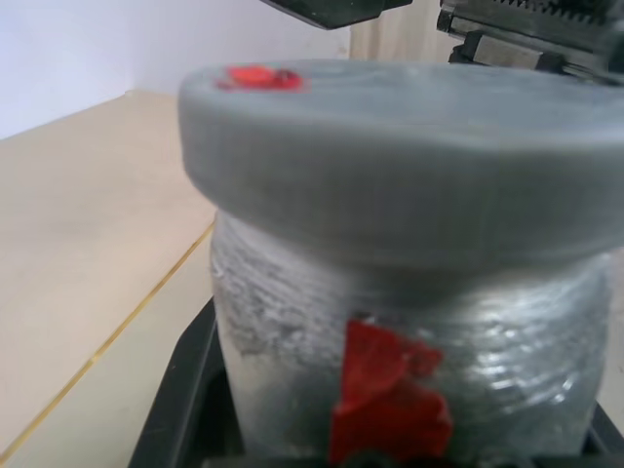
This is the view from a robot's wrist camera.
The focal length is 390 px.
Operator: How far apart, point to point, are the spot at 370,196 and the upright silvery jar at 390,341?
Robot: 53 mm
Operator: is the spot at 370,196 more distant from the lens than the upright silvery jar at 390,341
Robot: yes
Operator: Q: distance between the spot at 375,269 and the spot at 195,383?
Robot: 37 mm
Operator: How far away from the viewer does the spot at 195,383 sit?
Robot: 61 mm
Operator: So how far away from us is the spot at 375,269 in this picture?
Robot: 72 mm
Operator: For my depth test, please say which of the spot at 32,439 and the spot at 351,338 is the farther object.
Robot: the spot at 32,439
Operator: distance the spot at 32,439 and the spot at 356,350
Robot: 227 mm
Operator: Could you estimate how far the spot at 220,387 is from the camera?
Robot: 63 mm
